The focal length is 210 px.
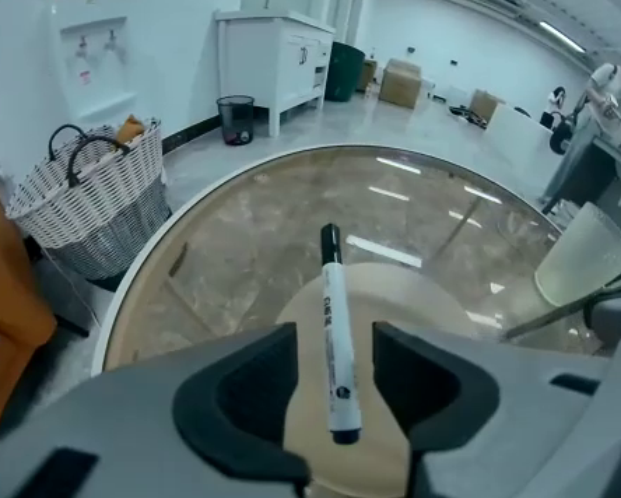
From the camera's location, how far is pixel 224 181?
221 mm

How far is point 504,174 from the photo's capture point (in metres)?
1.46

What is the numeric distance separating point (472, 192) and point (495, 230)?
0.310 ft

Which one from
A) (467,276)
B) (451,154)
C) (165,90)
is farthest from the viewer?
(451,154)

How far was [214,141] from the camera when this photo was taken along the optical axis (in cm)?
125.7

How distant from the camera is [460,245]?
39.2 cm

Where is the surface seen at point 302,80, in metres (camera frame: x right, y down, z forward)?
(-0.089, -1.277, 1.321)

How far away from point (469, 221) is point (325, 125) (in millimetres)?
1597

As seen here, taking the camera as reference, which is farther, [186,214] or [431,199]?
[431,199]

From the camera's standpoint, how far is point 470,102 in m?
3.58

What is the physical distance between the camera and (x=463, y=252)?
39.3 centimetres

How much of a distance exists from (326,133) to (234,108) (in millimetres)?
715

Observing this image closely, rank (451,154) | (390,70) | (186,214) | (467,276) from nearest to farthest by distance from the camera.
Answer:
(186,214), (467,276), (451,154), (390,70)

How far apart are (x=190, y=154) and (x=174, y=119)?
25.7 centimetres

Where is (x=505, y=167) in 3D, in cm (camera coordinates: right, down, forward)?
(208.6, -84.1, 160.3)

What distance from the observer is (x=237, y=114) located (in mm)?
1113

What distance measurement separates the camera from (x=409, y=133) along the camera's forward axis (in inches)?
68.33

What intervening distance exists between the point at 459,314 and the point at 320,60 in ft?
6.74

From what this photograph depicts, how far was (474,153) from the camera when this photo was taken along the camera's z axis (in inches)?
66.52

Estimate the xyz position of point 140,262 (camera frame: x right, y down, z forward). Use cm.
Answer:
(-13.9, 1.4, 15.2)

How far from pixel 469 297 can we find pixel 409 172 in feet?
1.04

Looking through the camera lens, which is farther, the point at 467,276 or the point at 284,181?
the point at 467,276

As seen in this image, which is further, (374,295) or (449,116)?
(449,116)
